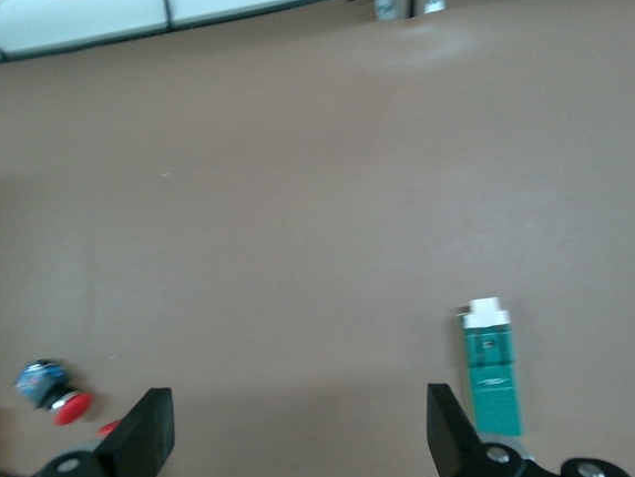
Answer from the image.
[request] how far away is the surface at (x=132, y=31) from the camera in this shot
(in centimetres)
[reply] 57.0
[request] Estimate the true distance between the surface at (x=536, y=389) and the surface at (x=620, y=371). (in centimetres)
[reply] 8.3
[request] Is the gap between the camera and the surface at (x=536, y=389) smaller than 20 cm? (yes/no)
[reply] no
